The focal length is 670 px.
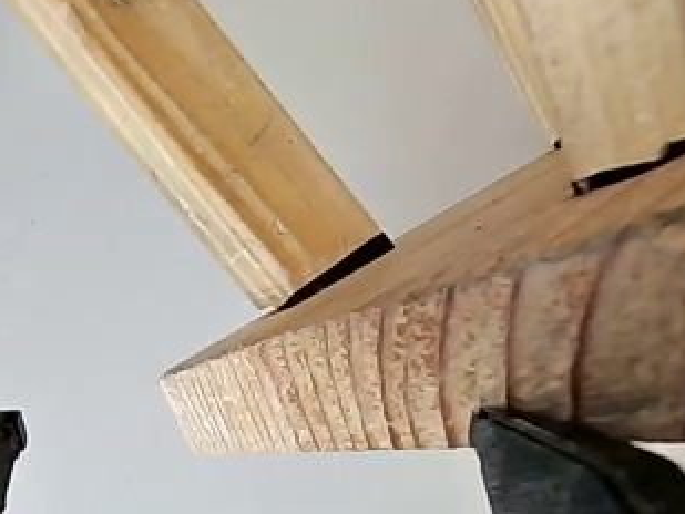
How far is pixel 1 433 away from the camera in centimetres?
8.6

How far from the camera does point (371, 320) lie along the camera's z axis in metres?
0.108

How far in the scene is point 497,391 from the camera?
0.309 ft

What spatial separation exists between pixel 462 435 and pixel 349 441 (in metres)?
0.026

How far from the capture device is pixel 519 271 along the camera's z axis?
0.289ft

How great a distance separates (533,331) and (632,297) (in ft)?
0.039

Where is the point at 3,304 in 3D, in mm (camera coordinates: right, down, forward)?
(-161, 20, 301)

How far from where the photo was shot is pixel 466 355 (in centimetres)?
9.6

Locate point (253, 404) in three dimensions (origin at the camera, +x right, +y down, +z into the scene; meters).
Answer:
(-0.018, 0.031, 0.138)

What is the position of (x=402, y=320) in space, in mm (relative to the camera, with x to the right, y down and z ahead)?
(9, 10, 103)

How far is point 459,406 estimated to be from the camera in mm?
100

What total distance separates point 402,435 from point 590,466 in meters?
0.043

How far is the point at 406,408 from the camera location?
108 mm

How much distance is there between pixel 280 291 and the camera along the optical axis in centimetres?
15.5

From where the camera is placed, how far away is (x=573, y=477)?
0.233 ft
